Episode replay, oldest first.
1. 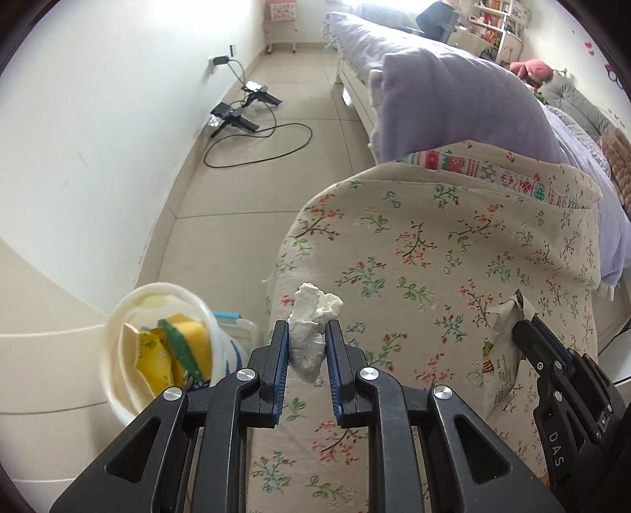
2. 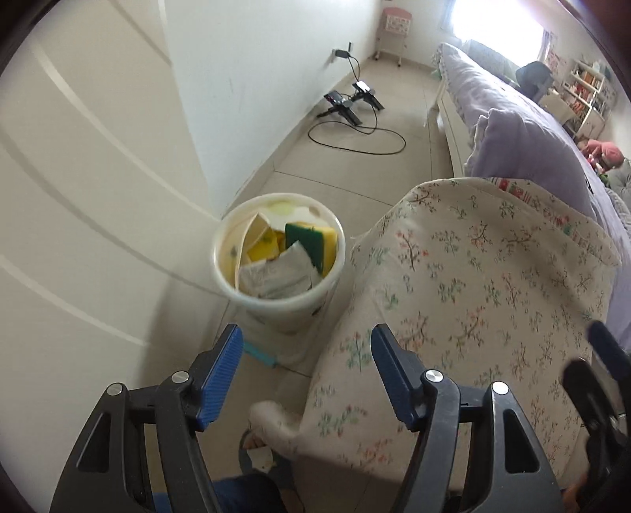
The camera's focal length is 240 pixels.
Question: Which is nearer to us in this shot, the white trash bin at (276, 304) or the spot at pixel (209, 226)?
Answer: Closer: the white trash bin at (276, 304)

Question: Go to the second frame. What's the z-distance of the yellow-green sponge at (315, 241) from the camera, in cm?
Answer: Maybe 32.5 centimetres.

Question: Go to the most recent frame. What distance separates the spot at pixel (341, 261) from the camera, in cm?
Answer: 31.7 centimetres or so.

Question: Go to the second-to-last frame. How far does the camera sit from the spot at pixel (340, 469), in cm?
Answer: That's 16.0 centimetres.

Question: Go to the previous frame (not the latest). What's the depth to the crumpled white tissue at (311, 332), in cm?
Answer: It's roughly 11.8 centimetres from the lens.

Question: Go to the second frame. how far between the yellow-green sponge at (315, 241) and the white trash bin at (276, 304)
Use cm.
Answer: Around 10.0 centimetres, point to point.

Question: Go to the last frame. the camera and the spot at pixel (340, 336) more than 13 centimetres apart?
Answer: yes

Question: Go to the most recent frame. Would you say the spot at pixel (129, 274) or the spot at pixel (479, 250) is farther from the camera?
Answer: Probably the spot at pixel (479, 250).

